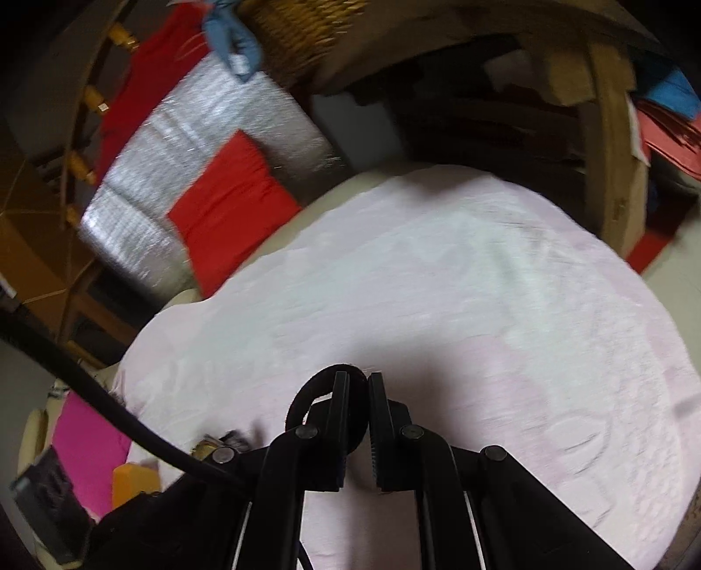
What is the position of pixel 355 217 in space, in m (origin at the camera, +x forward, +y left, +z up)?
(0.420, -0.001, 0.149)

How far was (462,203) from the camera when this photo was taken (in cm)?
30.7

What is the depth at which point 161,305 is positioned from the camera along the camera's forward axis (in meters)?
1.015

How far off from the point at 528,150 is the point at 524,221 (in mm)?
374

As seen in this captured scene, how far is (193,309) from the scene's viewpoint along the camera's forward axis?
25.17 inches

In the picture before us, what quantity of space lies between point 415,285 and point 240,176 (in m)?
0.693

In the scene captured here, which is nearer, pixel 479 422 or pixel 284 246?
pixel 479 422

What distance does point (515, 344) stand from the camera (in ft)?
0.601

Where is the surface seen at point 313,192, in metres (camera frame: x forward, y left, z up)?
(0.897, 0.148, 0.421)

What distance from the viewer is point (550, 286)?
188mm

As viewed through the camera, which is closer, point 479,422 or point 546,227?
point 479,422

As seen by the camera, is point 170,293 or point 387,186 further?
point 170,293

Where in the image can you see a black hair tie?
[326,399]

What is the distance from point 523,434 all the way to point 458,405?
57mm

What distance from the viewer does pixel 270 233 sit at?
0.700 meters

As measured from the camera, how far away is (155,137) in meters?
0.574

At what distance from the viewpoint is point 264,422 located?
277 millimetres

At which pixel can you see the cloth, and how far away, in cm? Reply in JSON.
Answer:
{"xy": [482, 285], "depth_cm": 22.9}

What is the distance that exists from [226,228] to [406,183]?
554mm
